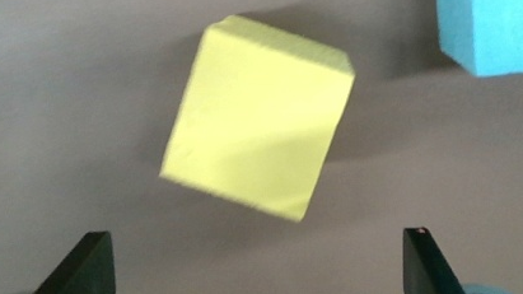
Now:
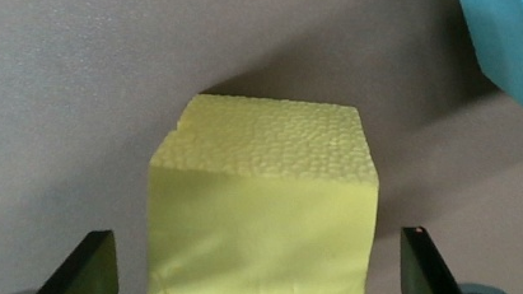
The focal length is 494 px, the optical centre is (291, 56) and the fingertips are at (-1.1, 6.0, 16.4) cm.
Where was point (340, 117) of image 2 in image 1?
[334, 51]
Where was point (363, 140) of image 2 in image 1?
[348, 64]
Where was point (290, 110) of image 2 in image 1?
[300, 38]
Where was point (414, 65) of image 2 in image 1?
[395, 33]
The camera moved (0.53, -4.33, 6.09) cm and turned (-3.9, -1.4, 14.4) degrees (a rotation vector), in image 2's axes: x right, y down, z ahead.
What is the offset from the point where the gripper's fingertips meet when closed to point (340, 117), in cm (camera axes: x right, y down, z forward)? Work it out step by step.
Match in image 1: (334, 51)
Lens distortion: small
Without the rotation = (334, 51) rotated by (3.9, 1.4, -14.4) degrees = (339, 5)
Parallax in y = 5 - 117 = -112 px
Pixels from centre = 5 - 56 = -51 px
Depth = (focal length * move down - pixels from centre * move ahead) / parallax = (494 * (-4.33) - (-51) * 6.09) / (-112) = (-2139.02 - (-310.59)) / (-112) = -1828.43 / (-112) = 16.3 cm
Right of the camera = (x - centre x) * depth / focal length = (340 - 291) * 16.3 / 494 = 1.6 cm
Down from the camera = (y - centre y) * depth / focal length = (117 - 56) * 16.3 / 494 = 2.0 cm
Offset = (right, down, depth) - fingertips = (1.6, 2.0, 16.3) - (-1.1, 6.0, 16.4) = (2.7, -4.0, -0.1) cm
Between the fingers? no
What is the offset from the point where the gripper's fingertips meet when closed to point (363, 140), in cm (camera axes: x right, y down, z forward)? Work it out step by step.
Match in image 1: (348, 64)
Lens distortion: small
Without the rotation = (348, 64) rotated by (3.9, 1.4, -14.4) degrees = (356, 15)
Parallax in y = 15 - 140 = -125 px
Pixels from centre = 15 - 56 = -41 px
Depth = (focal length * move down - pixels from centre * move ahead) / parallax = (494 * (-4.33) - (-41) * 6.09) / (-125) = (-2139.02 - (-249.69)) / (-125) = -1889.33 / (-125) = 15.1 cm
Right of the camera = (x - centre x) * depth / focal length = (363 - 291) * 15.1 / 494 = 2.2 cm
Down from the camera = (y - centre y) * depth / focal length = (140 - 56) * 15.1 / 494 = 2.6 cm
Offset = (right, down, depth) - fingertips = (2.2, 2.6, 15.1) - (-1.1, 6.0, 16.4) = (3.3, -3.4, -1.3) cm
Between the fingers? no
